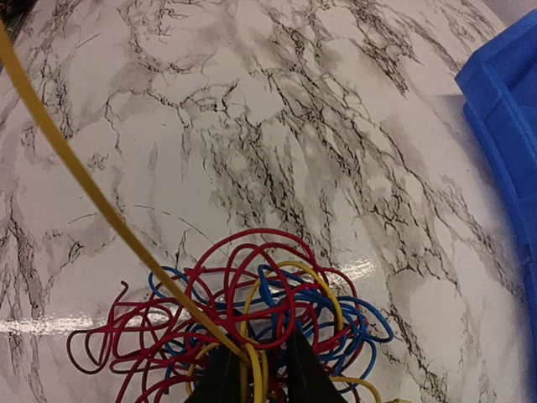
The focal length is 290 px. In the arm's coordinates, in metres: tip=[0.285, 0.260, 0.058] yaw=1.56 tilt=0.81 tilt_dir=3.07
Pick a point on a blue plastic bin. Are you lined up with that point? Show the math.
Blue plastic bin: pixel (497, 81)
Spot straight below the gripper: (258, 333)
Gap right in the image ≈ 0.166 m
Gap up in the image ≈ 0.142 m
Image right, in the arm's axes = (cos(yaw), sin(yaw)) = (cos(1.56), sin(1.56)) = (0.011, 1.000)
Image up, in the arm's axes = (-sin(yaw), cos(yaw)) = (-1.000, 0.011)
Move = gap right × image right + gap up × image up = 0.166 × (0.011, 1.000) + 0.142 × (-1.000, 0.011) = (-0.140, 0.168) m
Target = tip + move = (0.285, 0.260) + (-0.140, 0.168) = (0.145, 0.428) m
Length of the move = √((-0.140)² + 0.168²) = 0.219 m
Lined up (within 0.02 m)? 0.219 ≥ 0.02, so no
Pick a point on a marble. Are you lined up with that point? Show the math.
Marble: pixel (306, 117)
Spot straight below the gripper: (258, 333)
Gap right in the image ≈ 0.035 m
Gap up in the image ≈ 0.134 m
Image right, in the arm's axes = (cos(yaw), sin(yaw)) = (cos(1.56), sin(1.56)) = (0.011, 1.000)
Image up, in the arm's axes = (-sin(yaw), cos(yaw)) = (-1.000, 0.011)
Move = gap right × image right + gap up × image up = 0.035 × (0.011, 1.000) + 0.134 × (-1.000, 0.011) = (-0.134, 0.036) m
Target = tip + move = (0.285, 0.260) + (-0.134, 0.036) = (0.151, 0.296) m
Length of the move = √((-0.134)² + 0.036²) = 0.139 m
Lined up (within 0.02 m)? 0.139 ≥ 0.02, so no
